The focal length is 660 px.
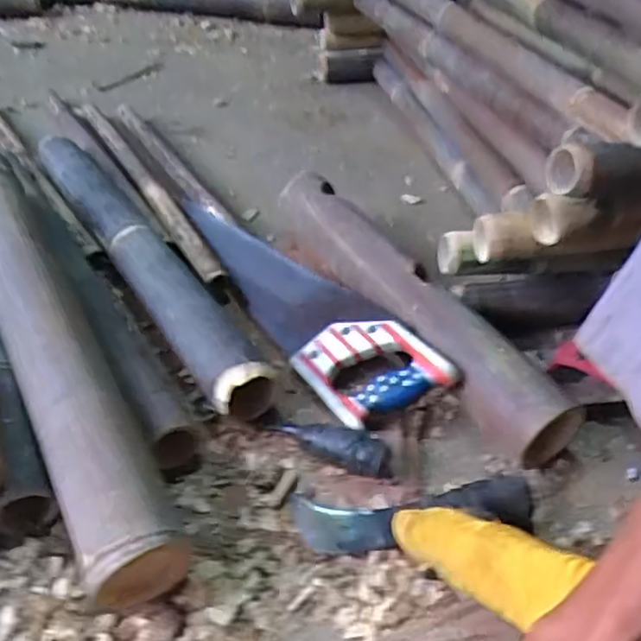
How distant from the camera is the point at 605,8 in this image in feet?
2.60

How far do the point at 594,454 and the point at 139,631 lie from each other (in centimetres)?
43.9

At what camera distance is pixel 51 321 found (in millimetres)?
611

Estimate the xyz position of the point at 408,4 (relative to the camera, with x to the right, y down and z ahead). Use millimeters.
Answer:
(162, -582, 1223)

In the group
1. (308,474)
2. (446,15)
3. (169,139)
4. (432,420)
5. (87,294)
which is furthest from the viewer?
(169,139)

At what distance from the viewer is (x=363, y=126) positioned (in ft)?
4.04

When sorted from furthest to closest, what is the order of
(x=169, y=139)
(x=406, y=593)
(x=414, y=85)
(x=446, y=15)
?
(x=414, y=85), (x=169, y=139), (x=446, y=15), (x=406, y=593)

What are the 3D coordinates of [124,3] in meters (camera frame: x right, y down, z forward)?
(-0.542, -0.877, 1.840)

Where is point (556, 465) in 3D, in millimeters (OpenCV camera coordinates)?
(225, 138, 631)

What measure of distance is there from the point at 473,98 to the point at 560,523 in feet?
1.93

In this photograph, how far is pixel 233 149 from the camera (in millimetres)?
1170

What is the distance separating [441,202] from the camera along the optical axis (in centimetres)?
101.1

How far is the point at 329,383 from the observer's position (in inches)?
26.78

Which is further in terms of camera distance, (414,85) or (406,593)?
(414,85)

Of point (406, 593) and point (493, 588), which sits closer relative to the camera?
point (493, 588)

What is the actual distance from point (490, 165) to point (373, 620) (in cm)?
63.2

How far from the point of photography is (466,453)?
649 millimetres

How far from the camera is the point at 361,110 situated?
1264 millimetres

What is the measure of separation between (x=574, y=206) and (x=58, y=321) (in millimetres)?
489

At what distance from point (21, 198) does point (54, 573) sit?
45.9 cm

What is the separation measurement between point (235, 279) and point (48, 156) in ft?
1.39

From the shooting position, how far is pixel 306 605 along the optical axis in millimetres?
525

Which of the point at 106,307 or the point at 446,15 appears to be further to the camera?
the point at 446,15
